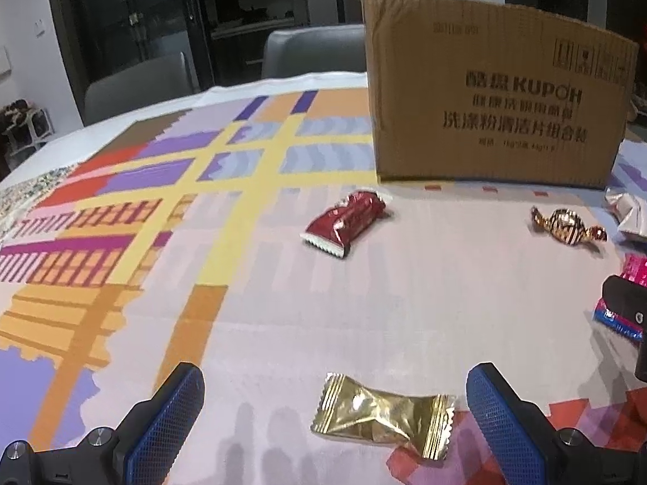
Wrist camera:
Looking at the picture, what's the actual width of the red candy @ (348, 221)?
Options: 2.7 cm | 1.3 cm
2.7 cm
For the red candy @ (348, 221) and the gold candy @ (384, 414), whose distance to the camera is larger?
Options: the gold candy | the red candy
the red candy
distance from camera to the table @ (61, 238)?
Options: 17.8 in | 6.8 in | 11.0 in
11.0 in
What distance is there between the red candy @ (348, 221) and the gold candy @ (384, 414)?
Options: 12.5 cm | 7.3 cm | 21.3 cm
12.5 cm
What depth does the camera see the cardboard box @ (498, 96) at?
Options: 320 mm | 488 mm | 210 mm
210 mm
